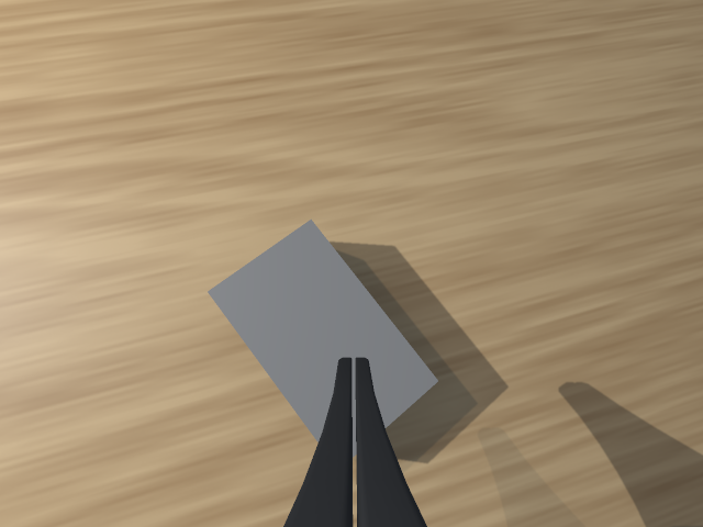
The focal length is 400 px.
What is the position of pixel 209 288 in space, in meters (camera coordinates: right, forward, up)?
(-0.066, 0.185, -0.011)

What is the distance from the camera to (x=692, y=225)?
0.222m

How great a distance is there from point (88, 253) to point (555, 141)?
0.812 ft

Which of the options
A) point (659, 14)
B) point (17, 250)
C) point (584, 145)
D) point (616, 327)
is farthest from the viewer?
point (659, 14)

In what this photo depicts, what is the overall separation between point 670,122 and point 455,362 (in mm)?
197

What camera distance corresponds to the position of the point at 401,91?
0.220 metres

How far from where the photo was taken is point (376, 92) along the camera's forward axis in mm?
218

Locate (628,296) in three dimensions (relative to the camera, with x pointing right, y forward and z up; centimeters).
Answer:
(14.5, 20.8, -1.8)

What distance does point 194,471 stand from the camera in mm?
168

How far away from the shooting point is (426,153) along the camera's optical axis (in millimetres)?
213

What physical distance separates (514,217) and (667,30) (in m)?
0.172

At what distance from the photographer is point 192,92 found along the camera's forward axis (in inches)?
8.09

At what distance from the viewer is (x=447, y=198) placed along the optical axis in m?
0.209

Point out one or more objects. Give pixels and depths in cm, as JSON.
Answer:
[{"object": "block", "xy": [317, 327], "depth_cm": 15.5}]

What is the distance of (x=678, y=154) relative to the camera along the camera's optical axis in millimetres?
231

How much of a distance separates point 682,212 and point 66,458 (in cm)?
32.7

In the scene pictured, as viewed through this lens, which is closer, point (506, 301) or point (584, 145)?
point (506, 301)

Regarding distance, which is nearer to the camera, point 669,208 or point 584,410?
point 584,410
